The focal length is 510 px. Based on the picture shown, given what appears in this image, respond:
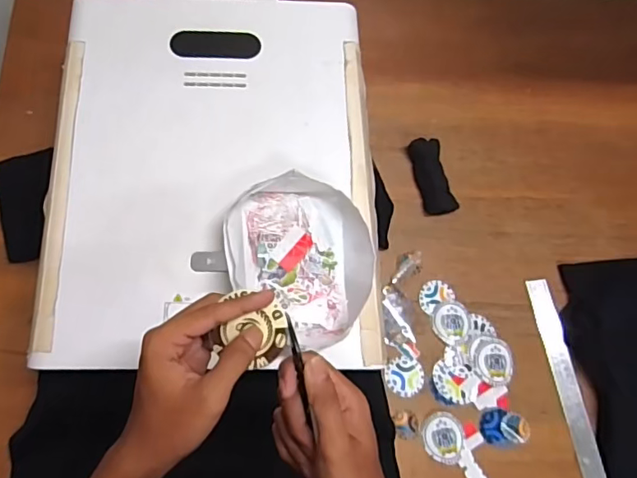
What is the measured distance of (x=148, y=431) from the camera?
34.8 cm

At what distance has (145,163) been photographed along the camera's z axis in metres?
0.603

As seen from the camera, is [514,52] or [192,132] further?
[514,52]

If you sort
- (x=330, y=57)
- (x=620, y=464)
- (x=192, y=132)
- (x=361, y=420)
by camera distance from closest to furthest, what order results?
(x=361, y=420) → (x=192, y=132) → (x=330, y=57) → (x=620, y=464)

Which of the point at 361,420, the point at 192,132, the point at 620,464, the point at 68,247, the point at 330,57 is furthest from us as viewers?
the point at 620,464

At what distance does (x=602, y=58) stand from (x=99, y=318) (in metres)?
0.986

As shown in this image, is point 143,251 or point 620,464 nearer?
point 143,251

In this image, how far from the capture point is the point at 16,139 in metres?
0.747

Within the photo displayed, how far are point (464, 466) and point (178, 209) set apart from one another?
0.523 metres

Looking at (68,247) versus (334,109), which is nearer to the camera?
(68,247)

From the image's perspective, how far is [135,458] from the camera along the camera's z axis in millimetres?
347

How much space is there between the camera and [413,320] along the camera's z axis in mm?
795

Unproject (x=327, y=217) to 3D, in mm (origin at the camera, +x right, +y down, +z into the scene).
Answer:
(8, -27, 621)

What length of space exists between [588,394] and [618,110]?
499 mm

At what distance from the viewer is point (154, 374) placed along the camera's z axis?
35.2 centimetres

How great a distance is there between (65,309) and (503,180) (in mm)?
708

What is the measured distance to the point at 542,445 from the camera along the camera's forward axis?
0.777m

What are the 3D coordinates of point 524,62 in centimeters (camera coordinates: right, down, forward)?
(36.8, -32.4, 97.5)

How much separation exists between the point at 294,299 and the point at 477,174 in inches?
17.67

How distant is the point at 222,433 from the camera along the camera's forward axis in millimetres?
632

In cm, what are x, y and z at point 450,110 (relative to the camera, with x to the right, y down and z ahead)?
(22.3, -22.4, 91.2)

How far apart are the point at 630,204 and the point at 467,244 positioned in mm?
303

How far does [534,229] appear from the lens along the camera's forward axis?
0.880 m
